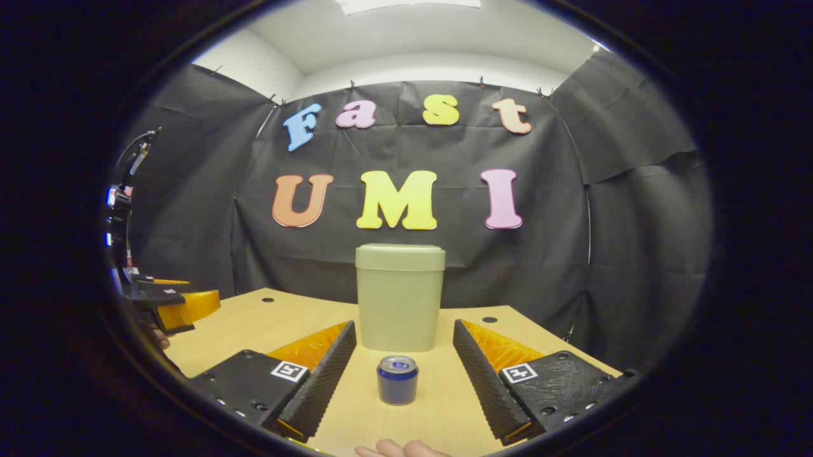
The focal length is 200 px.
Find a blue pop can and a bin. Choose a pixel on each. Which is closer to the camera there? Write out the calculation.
Blue pop can: pixel (398, 379), depth ~ 19.8 cm
Bin: pixel (399, 298), depth ~ 42.7 cm
Comparison: 19.8 < 42.7
Closer: blue pop can
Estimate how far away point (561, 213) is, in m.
0.748
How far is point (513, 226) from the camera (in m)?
0.782
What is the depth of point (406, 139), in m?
0.927
